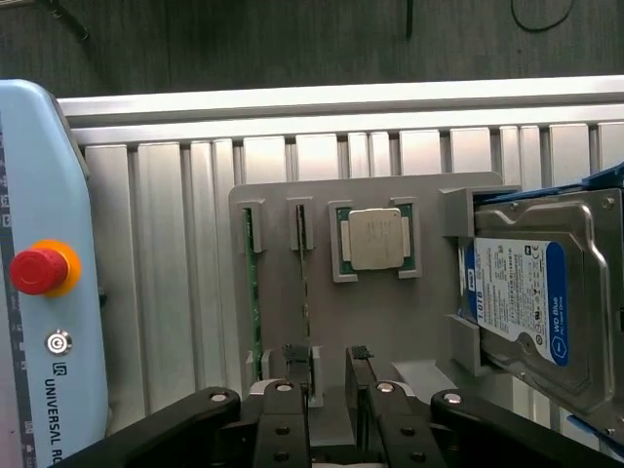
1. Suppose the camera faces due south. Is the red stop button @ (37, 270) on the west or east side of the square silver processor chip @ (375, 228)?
East.
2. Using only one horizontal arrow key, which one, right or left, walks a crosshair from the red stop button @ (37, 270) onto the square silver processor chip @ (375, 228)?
Right.
